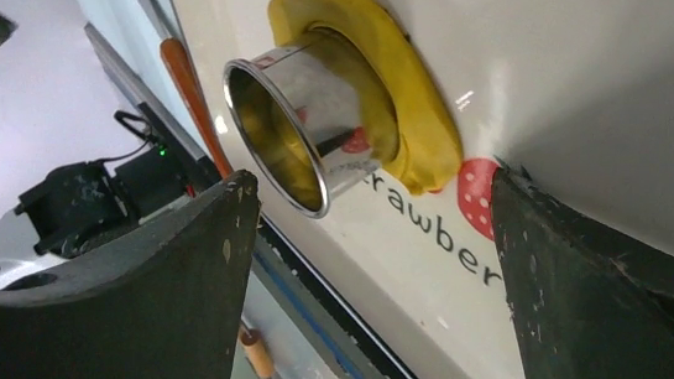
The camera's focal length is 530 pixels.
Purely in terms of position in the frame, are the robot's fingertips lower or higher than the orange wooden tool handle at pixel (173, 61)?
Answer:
lower
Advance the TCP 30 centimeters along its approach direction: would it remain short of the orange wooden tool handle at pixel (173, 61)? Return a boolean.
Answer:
false
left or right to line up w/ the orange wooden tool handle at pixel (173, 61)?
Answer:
left
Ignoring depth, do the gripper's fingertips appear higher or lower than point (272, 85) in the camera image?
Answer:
lower
